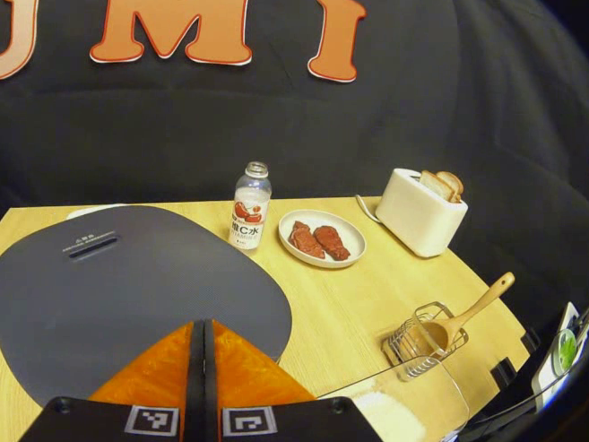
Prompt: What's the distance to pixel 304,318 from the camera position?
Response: 435 millimetres

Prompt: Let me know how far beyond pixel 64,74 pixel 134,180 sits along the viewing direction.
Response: 237 millimetres

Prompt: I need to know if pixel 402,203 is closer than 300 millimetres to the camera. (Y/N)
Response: N

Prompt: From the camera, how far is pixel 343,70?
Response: 664 millimetres

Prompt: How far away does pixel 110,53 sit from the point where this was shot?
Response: 402 millimetres

